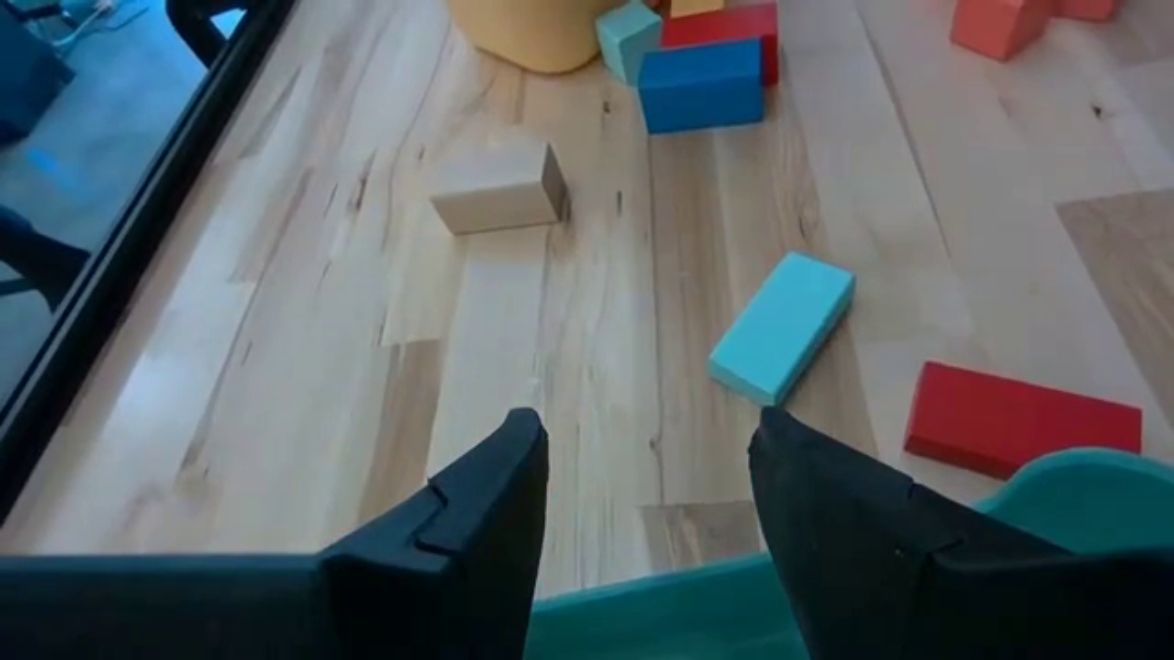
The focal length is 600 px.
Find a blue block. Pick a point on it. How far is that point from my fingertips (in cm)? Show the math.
Where the fingertips would meet: at (647, 440), depth ~ 11.0 cm
Blue block: at (764, 351), depth ~ 22.0 cm
Forward = object depth - fingertip depth = 22.0 - 11.0 = 11.0 cm
Right of the fingertips ~ 5.3 cm
Down from the fingertips ~ -1.4 cm
Straight-line distance = sqrt(forward**2 + right**2 + down**2) = sqrt(11.0**2 + 5.3**2 + (-1.4)**2) = 12.3 cm
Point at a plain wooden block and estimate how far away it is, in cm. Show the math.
Pixel: (499, 186)
Opposite edges: (431, 193), (562, 177)
Apparent size = sqrt((562 - 431)**2 + (193 - 177)**2) = 132 px
True size ~ 6.6 cm
Distance from the camera = focal length * true size / apparent size = 600 * 6.6 / 132 = 30.0 cm
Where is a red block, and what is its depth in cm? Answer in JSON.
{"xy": [987, 420], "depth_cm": 18.8}
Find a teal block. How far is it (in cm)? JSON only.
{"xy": [620, 55], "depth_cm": 32.4}
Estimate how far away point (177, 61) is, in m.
2.62
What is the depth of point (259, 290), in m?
0.34
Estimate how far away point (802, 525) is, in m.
0.08
